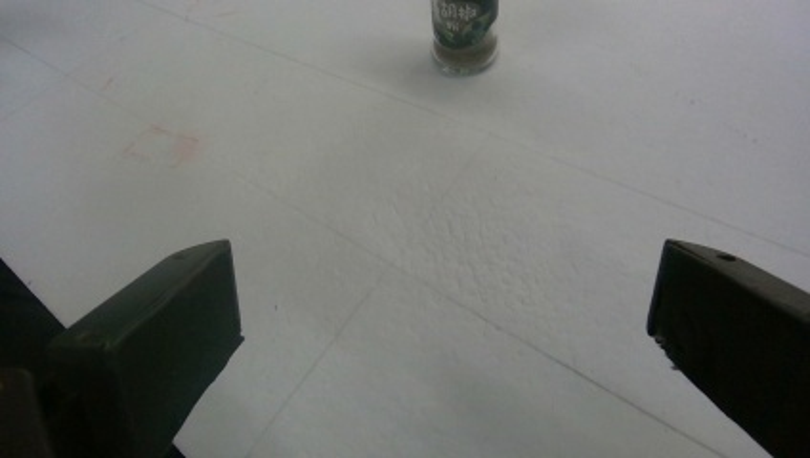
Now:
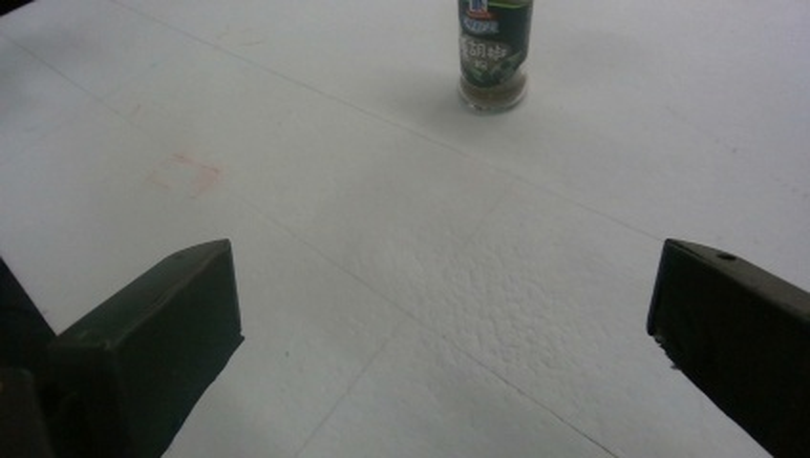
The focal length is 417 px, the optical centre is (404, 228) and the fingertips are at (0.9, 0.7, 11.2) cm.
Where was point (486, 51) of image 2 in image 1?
[457, 11]
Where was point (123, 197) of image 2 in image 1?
[101, 170]
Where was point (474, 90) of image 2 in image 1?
[447, 52]
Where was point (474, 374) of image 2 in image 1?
[455, 315]
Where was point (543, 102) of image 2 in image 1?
[514, 62]
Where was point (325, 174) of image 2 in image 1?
[304, 139]
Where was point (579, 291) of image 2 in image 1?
[551, 234]
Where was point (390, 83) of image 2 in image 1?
[365, 49]
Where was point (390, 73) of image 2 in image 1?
[364, 39]
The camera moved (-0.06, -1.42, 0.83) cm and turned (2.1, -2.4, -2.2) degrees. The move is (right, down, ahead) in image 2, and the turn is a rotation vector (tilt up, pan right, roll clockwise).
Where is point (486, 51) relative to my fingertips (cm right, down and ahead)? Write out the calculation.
Match in image 1: (457, 11)
Lens distortion: small
Corrected for the turn = (457, 11) rotated by (-2.1, 2.4, 2.2) degrees = (482, 31)
Shift in y = 31 - 51 = -20 px
Pixels from centre = 31 - 228 = -197 px
Depth = (focal length · move down - pixels from centre · move ahead) / shift = (417 · (-1.42) - (-197) · 0.83) / (-20) = (-592.14 - (-163.51)) / (-20) = -428.63 / (-20) = 21.4 cm
Right of the camera = (x - centre x) · depth / focal length = (486 - 404) · 21.4 / 417 = 4.2 cm
Down from the camera = (y - centre y) · depth / focal length = (51 - 228) · 21.4 / 417 = -9.1 cm
Offset = (right, down, depth) - fingertips = (4.2, -9.1, 21.4) - (0.9, 0.7, 11.2) = (3.3, -9.8, 10.2) cm
If I closed now, would that point be between the fingertips? no
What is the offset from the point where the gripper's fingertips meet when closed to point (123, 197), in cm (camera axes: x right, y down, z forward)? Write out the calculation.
Match in image 1: (101, 170)
Lens distortion: small
Corrected for the turn = (101, 170) rotated by (-2.1, 2.4, 2.2) degrees = (130, 176)
Shift in y = 176 - 197 = -21 px
Pixels from centre = 176 - 228 = -52 px
Depth = (focal length · move down - pixels from centre · move ahead) / shift = (417 · (-1.42) - (-52) · 0.83) / (-21) = (-592.14 - (-43.16)) / (-21) = -548.98 / (-21) = 26.1 cm
Right of the camera ≈ -17.8 cm
Down from the camera ≈ -2.0 cm
Offset = (right, down, depth) - fingertips = (-17.8, -2.0, 26.1) - (0.9, 0.7, 11.2) = (-18.7, -2.7, 14.9) cm
If I closed now, would that point be between the fingertips? no
